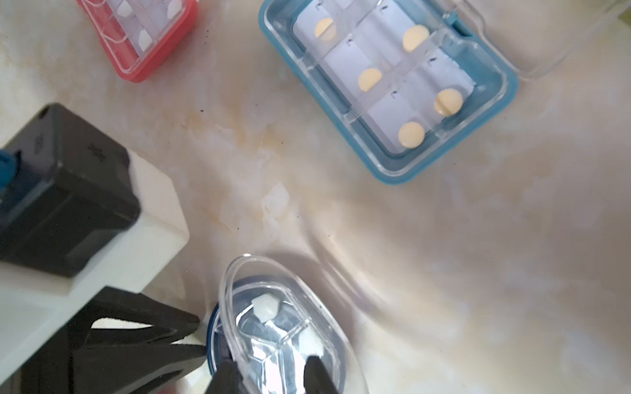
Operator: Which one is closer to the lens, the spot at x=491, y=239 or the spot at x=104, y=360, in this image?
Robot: The spot at x=104, y=360 sits closer.
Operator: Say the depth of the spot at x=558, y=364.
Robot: The spot at x=558, y=364 sits about 150 mm away.
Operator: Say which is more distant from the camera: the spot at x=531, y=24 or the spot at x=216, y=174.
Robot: I'd go with the spot at x=216, y=174.
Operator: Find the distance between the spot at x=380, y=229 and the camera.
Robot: Approximately 168 mm.
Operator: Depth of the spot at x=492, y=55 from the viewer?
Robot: About 148 mm.
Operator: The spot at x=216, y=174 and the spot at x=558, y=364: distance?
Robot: They're about 185 mm apart.
